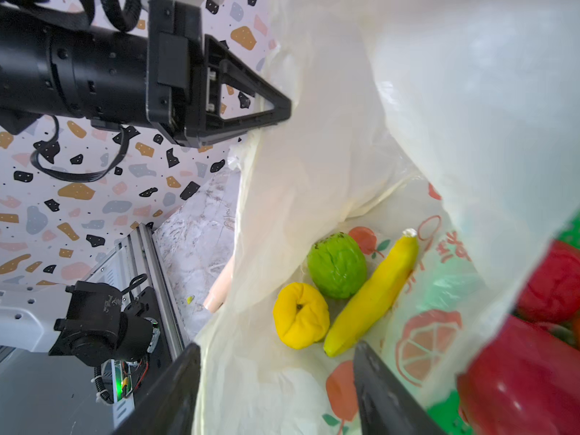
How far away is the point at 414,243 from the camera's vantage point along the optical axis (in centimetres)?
28.2

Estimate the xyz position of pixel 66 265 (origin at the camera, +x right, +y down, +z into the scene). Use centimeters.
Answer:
(-54.9, 10.9, 56.9)

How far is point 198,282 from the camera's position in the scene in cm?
44.4

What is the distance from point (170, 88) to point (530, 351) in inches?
10.62

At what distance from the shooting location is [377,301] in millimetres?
279

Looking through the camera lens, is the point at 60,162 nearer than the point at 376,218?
No

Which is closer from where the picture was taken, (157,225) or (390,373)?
(390,373)

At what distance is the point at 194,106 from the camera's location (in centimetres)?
15.4

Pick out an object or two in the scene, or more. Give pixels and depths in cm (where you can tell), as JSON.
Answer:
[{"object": "banana", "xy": [373, 297], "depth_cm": 28.0}, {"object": "plastic bag", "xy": [311, 169]}]

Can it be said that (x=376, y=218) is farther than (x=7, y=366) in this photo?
No

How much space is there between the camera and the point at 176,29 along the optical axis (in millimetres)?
131

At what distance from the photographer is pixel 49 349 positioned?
0.279m

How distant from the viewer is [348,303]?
28.8 cm

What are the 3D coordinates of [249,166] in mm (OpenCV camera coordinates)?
(-34, -40, 201)

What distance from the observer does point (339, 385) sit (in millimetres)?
245

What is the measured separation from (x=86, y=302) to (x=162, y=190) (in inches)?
14.34

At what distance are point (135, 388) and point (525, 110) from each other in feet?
1.682

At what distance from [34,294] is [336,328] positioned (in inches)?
14.03
